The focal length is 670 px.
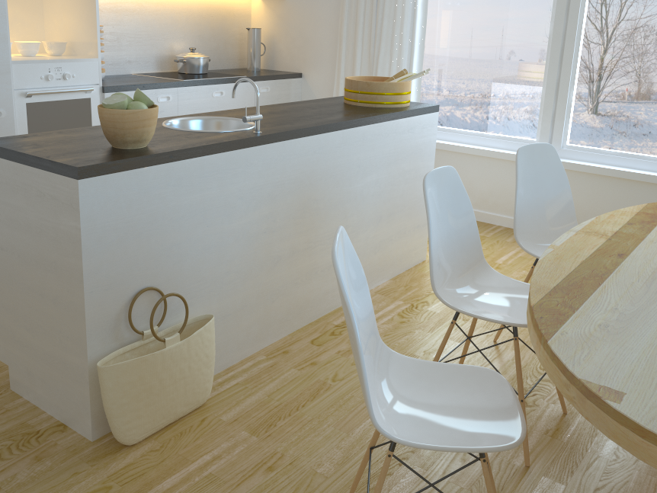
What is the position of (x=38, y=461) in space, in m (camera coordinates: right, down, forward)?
(-0.93, 0.69, 2.20)

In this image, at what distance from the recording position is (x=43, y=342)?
7.74 ft

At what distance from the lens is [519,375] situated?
2317 millimetres

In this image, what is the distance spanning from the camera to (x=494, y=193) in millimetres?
4903

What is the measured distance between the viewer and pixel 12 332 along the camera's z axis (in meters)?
2.48

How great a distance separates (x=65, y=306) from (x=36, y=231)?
268 mm

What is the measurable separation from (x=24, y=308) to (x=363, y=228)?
169 cm

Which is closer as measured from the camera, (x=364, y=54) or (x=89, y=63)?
(x=89, y=63)

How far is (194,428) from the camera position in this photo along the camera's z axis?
2414 mm

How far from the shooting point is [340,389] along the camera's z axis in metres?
2.71

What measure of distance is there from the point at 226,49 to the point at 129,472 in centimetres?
424

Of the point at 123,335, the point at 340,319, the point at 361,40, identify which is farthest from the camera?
the point at 361,40

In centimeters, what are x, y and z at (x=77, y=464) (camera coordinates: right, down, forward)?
(-81, 70, 220)

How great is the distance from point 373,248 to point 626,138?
1993 millimetres

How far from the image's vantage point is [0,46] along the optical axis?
3491 millimetres

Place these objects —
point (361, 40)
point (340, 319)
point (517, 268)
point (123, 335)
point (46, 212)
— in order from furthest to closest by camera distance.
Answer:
point (361, 40) → point (517, 268) → point (340, 319) → point (123, 335) → point (46, 212)

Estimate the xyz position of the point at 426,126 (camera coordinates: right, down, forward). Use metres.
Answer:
(0.55, -0.68, 3.79)

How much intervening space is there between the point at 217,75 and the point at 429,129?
1.96 meters

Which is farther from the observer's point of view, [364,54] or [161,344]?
[364,54]

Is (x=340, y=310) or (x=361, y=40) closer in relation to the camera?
(x=340, y=310)

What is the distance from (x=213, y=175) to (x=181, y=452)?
3.17 ft

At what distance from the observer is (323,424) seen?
97.6 inches

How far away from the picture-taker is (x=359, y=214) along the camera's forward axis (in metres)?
3.41
